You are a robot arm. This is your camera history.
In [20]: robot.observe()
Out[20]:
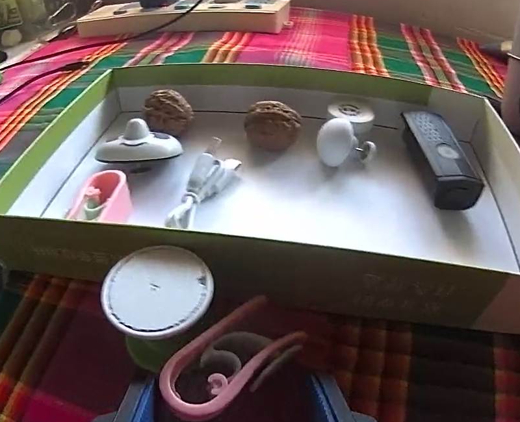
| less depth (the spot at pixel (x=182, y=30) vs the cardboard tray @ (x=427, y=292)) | the cardboard tray @ (x=427, y=292) |
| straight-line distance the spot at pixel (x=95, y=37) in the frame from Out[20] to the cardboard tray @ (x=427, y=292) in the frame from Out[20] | 0.48 meters |
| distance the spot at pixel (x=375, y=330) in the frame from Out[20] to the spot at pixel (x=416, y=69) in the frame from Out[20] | 0.29 meters |
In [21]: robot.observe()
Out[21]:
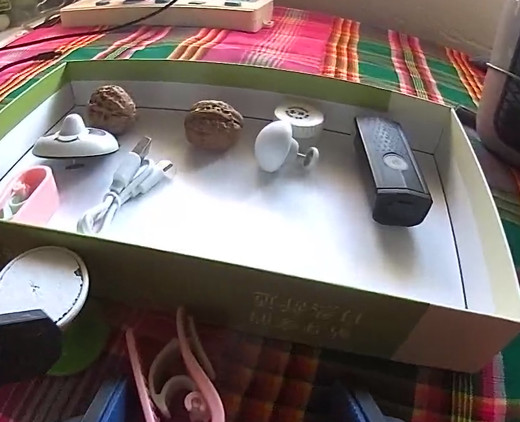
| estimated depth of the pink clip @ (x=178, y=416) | 0.11 meters |
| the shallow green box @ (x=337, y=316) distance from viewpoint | 0.11 meters |
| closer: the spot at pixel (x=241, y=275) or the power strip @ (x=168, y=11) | the spot at pixel (x=241, y=275) |
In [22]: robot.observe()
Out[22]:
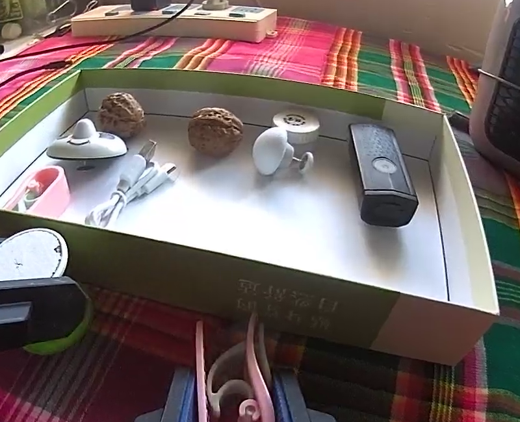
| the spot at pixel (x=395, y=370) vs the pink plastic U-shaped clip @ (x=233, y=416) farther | the spot at pixel (x=395, y=370) |
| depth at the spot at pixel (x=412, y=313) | 0.12 meters |
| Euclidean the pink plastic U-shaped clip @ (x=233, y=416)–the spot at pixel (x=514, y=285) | 0.15 meters |
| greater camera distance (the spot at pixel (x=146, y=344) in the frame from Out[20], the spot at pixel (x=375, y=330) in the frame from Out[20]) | the spot at pixel (x=375, y=330) in the frame from Out[20] |
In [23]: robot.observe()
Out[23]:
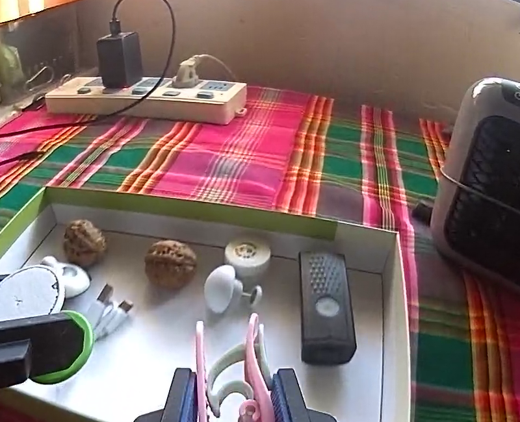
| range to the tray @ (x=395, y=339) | 0.18 meters |
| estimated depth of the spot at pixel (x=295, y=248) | 0.25 meters |
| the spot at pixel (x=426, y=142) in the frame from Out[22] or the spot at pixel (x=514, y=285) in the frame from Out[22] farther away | the spot at pixel (x=426, y=142) in the frame from Out[22] |
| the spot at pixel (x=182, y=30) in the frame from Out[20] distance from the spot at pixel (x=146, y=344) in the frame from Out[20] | 0.40 meters |
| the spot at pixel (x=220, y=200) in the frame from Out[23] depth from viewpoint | 0.31 meters |
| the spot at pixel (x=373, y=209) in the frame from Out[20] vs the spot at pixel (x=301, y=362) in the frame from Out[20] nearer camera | the spot at pixel (x=301, y=362) in the frame from Out[20] |
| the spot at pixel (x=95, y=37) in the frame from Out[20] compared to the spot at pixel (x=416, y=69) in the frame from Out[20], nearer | the spot at pixel (x=416, y=69) in the frame from Out[20] |
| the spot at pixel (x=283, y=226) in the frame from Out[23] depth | 0.24 meters |
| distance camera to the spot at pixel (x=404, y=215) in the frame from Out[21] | 0.17 meters |
